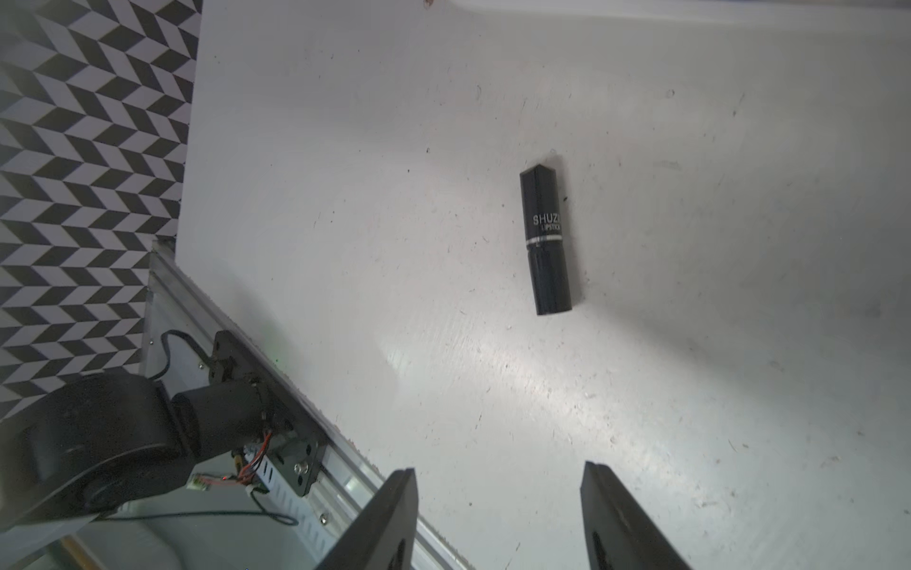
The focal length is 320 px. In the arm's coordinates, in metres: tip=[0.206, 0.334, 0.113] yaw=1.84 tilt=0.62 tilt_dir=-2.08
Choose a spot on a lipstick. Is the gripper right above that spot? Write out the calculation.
Lipstick: pixel (544, 241)
Spot straight below the gripper: (566, 384)
Error right in the image ≈ -0.008 m
Error up in the image ≈ 0.075 m
Image right, in the arm's axes = (cos(yaw), sin(yaw)) = (cos(1.84), sin(1.84)) = (-0.266, 0.964)
Image up, in the arm's axes = (-sin(yaw), cos(yaw)) = (-0.964, -0.266)
Move = error right * image right + error up * image up = -0.008 * (-0.266, 0.964) + 0.075 * (-0.964, -0.266) = (-0.070, -0.028) m
Target = tip + move = (0.206, 0.334) + (-0.070, -0.028) = (0.136, 0.306) m
Distance to move = sqrt((-0.070)^2 + (-0.028)^2) = 0.075 m
Lined up (within 0.02 m)? 0.075 >= 0.02, so no
